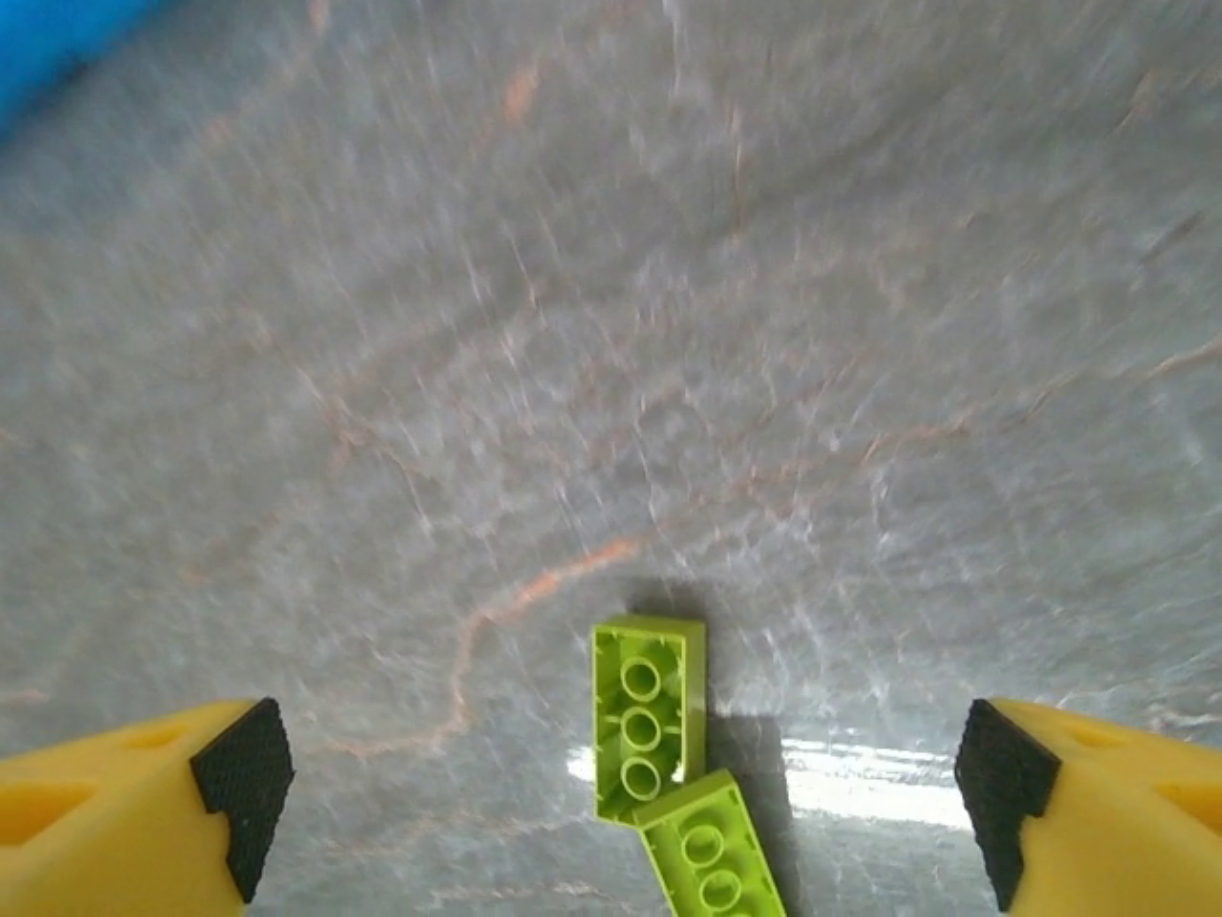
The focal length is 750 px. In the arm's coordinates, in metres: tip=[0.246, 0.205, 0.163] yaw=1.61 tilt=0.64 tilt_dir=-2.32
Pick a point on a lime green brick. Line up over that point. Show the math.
Lime green brick: at (646, 658)
Where the gripper would land: (848, 560)
Error right in the picture ~ -0.057 m
Error up in the picture ~ -0.031 m
Picture right, in the arm's axes = (cos(yaw), sin(yaw)) = (cos(1.61), sin(1.61)) = (-0.039, 0.999)
Picture up, in the arm's axes = (-sin(yaw), cos(yaw)) = (-0.999, -0.039)
Move = error right * picture right + error up * picture up = -0.057 * (-0.039, 0.999) + (-0.031) * (-0.999, -0.039) = (0.033, -0.056) m
New position = tip + move = (0.246, 0.205) + (0.033, -0.056) = (0.279, 0.149) m
Distance to move = sqrt(0.033**2 + (-0.056)**2) = 0.065 m
Lined up before the move (within 0.02 m)? 0.065 >= 0.02, so no
